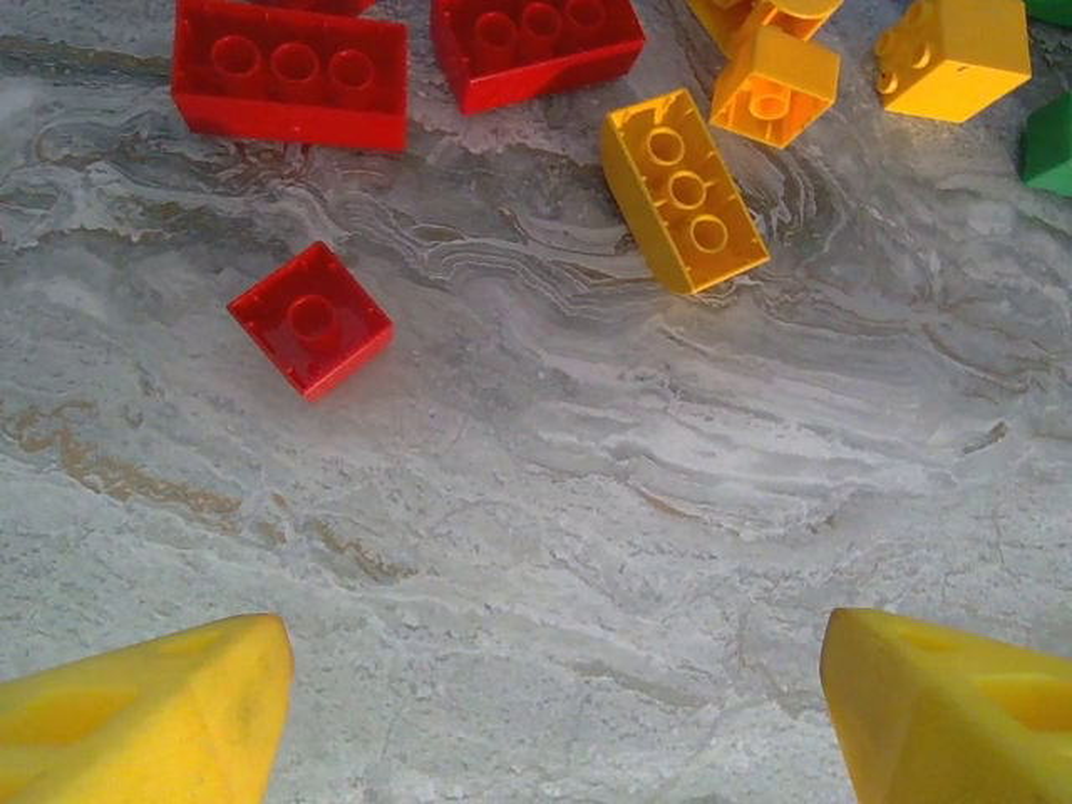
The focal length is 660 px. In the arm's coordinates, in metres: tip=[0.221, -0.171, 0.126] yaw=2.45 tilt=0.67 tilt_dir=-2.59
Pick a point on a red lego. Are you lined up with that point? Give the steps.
Red lego: pixel (505, 51)
Going straight down, the gripper lands at: (460, 583)
Offset right in the picture ≈ 0.006 m
Offset up in the picture ≈ 0.165 m
Picture right, in the arm's axes = (cos(yaw), sin(yaw)) = (cos(2.45), sin(2.45)) = (-0.770, 0.638)
Picture up, in the arm's axes = (-sin(yaw), cos(yaw)) = (-0.638, -0.770)
Move = offset right * picture right + offset up * picture up = 0.006 * (-0.770, 0.638) + 0.165 * (-0.638, -0.770) = (-0.110, -0.123) m
Target = tip + move = (0.221, -0.171) + (-0.110, -0.123) = (0.111, -0.294) m
Length of the move = sqrt((-0.110)^2 + (-0.123)^2) = 0.165 m
Lined up (within 0.02 m)? 0.165 >= 0.02, so no
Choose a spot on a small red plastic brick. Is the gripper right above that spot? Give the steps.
Small red plastic brick: pixel (307, 314)
Going straight down, the gripper lands at: (460, 583)
Offset right in the picture ≈ -0.048 m
Offset up in the picture ≈ 0.075 m
Picture right, in the arm's axes = (cos(yaw), sin(yaw)) = (cos(2.45), sin(2.45)) = (-0.770, 0.638)
Picture up, in the arm's axes = (-sin(yaw), cos(yaw)) = (-0.638, -0.770)
Move = offset right * picture right + offset up * picture up = -0.048 * (-0.770, 0.638) + 0.075 * (-0.638, -0.770) = (-0.011, -0.088) m
Target = tip + move = (0.221, -0.171) + (-0.011, -0.088) = (0.210, -0.259) m
Length of the move = sqrt((-0.011)^2 + (-0.088)^2) = 0.089 m
Lined up (within 0.02 m)? 0.089 >= 0.02, so no
